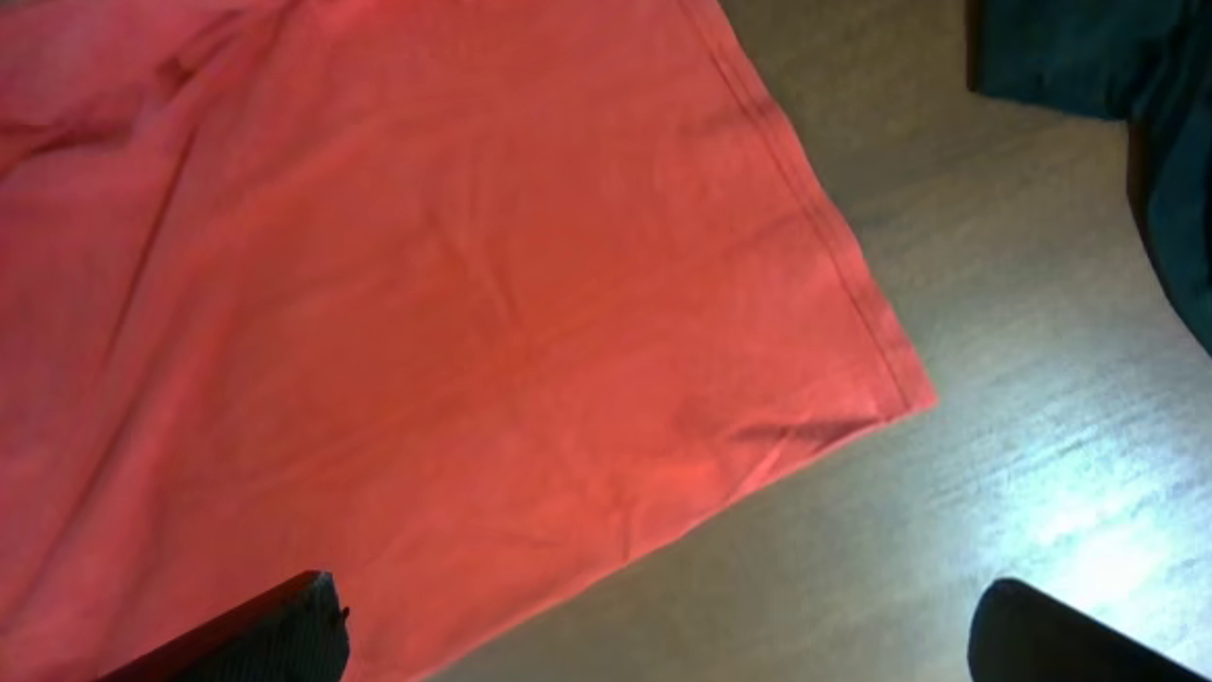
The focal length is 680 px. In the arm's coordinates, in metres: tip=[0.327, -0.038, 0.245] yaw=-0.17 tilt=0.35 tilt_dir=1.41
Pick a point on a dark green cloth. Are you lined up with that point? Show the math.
Dark green cloth: at (1200, 65)
Going straight down, the gripper lands at: (662, 394)
Offset right in the picture ≈ 0.255 m
Offset up in the picture ≈ 0.159 m
Picture right, in the arm's axes = (cos(yaw), sin(yaw)) = (cos(-0.17), sin(-0.17)) = (0.986, -0.169)
Picture up, in the arm's axes = (-sin(yaw), cos(yaw)) = (0.169, 0.986)
Move = offset right · picture right + offset up · picture up = 0.255 · (0.986, -0.169) + 0.159 · (0.169, 0.986) = (0.278, 0.114) m
Goal = tip + move = (0.327, -0.038) + (0.278, 0.114) = (0.605, 0.076) m
Length of the move = √(0.278² + 0.114²) = 0.300 m
Lined up (within 0.02 m)? 0.300 ≥ 0.02, so no
